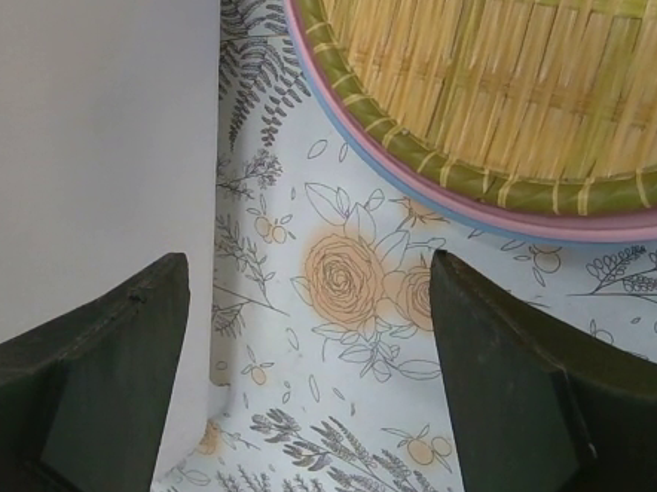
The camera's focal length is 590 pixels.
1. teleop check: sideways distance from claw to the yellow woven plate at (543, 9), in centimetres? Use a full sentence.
For the fingers to line up with the yellow woven plate at (543, 9), the hand should shift 6.8 cm to the right.
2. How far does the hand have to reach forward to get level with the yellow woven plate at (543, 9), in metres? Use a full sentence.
Ignoring sideways offset, the yellow woven plate at (543, 9) is ahead of the fingertips along the tool axis by 0.069 m.
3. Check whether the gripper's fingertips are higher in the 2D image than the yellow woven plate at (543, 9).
No.
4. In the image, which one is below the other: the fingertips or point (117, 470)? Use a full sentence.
In the image, point (117, 470) is below the fingertips.
